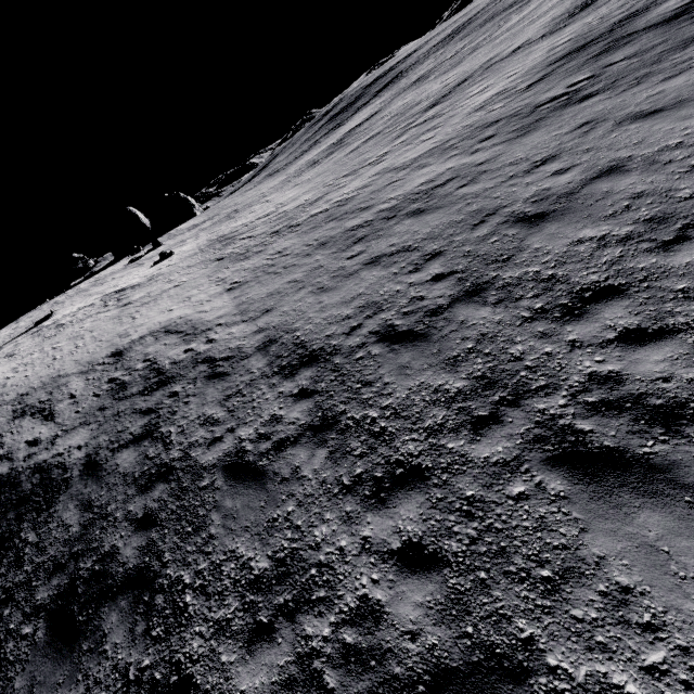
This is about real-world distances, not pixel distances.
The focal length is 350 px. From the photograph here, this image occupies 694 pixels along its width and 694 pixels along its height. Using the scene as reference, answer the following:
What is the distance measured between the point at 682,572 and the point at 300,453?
5.07 m

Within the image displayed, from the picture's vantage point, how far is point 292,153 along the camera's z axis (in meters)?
70.8

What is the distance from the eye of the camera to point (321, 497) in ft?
18.2

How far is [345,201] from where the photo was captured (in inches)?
673

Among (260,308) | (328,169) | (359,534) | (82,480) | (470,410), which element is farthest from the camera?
(328,169)

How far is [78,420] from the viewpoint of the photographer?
12.0 metres

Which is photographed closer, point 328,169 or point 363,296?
point 363,296

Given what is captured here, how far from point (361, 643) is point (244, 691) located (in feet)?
5.33

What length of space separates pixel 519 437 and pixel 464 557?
1.64m

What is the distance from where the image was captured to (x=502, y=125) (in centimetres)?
1307

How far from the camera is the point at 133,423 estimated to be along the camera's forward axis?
10.3 meters

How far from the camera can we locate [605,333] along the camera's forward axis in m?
4.94

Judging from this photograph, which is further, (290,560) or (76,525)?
(76,525)

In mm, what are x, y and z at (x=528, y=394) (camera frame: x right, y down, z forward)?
(2570, 667, 4910)

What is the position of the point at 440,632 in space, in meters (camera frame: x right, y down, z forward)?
(0.98, 2.99, 3.63)

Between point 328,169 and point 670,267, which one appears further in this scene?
point 328,169

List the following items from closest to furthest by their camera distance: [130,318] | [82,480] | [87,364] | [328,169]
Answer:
[82,480] < [87,364] < [130,318] < [328,169]

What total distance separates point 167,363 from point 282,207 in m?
17.2

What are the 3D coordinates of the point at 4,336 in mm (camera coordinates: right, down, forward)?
(-34693, -1045, 35188)

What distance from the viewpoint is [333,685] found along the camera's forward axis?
3.77m

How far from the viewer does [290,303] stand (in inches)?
448

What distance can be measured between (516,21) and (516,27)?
3.70m

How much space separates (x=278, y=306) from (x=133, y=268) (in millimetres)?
36987
